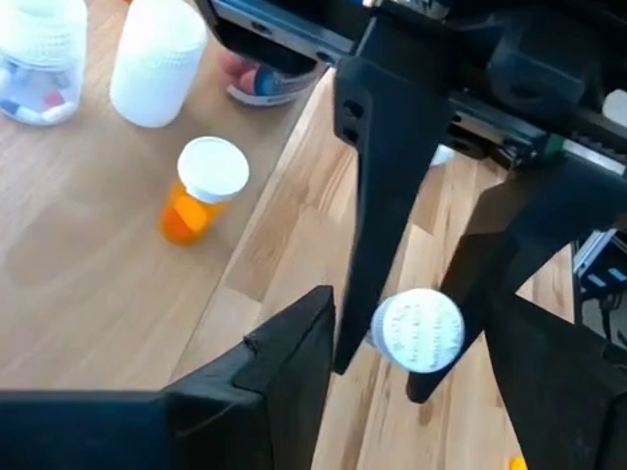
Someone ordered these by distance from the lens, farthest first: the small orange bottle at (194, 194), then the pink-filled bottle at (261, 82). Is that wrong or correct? wrong
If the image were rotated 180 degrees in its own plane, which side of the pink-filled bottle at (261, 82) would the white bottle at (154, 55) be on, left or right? right
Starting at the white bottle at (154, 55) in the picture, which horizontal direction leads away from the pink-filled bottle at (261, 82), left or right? left
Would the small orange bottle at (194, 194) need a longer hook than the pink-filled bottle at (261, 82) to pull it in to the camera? no
